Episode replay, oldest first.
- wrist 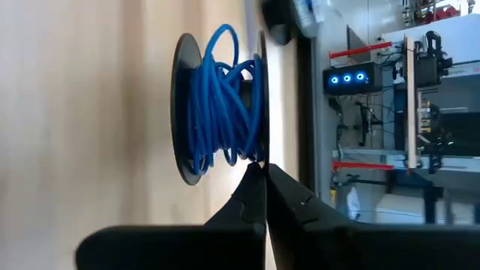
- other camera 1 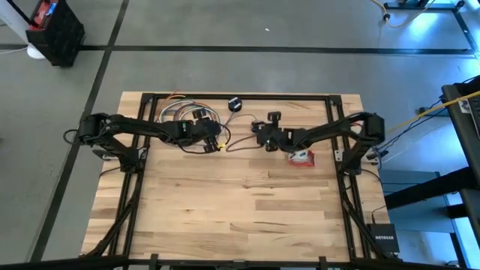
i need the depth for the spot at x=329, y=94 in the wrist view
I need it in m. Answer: around 2.58m
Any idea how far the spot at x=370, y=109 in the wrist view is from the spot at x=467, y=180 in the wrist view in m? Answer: around 1.33m
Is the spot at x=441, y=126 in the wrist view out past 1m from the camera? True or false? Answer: true
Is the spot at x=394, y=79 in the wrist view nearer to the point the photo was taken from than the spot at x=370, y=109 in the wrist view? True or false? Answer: true
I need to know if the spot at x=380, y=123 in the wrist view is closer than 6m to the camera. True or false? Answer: true
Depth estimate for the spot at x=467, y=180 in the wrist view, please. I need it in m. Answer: around 2.71m
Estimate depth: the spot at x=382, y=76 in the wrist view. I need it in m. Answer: around 2.36m
